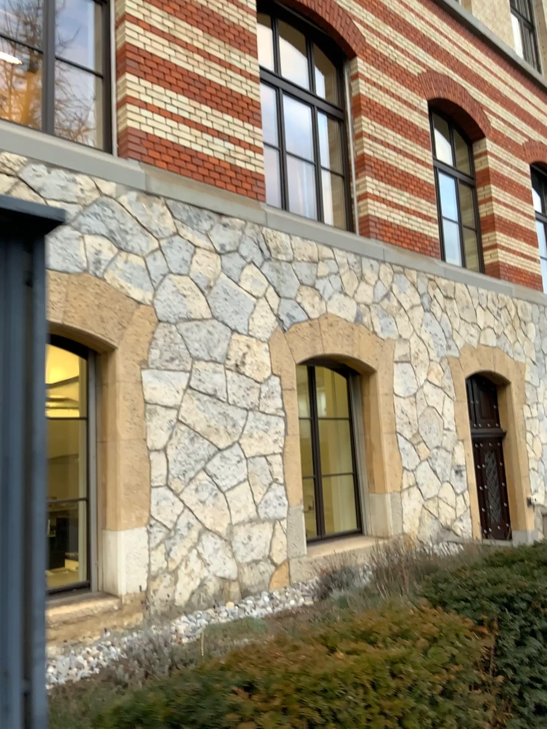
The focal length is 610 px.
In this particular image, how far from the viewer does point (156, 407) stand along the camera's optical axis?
4816mm

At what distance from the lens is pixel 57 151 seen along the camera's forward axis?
4.61 metres

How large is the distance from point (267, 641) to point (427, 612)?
1.98 ft

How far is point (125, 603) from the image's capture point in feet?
14.6

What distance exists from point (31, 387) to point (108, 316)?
11.2 feet

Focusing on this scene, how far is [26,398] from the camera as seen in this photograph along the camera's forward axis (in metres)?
1.33

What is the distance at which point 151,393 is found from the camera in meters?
4.79

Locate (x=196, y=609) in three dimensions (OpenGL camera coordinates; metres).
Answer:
(-0.57, -1.92, -4.60)

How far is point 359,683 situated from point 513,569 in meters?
1.13

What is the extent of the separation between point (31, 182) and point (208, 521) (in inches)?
115

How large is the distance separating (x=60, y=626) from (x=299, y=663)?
321 cm

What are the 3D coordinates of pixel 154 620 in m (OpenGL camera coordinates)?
(-0.87, -1.95, -4.48)

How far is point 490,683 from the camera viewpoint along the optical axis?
198 centimetres

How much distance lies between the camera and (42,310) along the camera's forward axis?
140cm

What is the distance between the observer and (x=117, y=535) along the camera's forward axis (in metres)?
4.59

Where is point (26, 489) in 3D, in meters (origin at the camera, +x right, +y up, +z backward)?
(-0.53, -0.29, -1.31)

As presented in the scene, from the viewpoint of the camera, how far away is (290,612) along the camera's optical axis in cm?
283
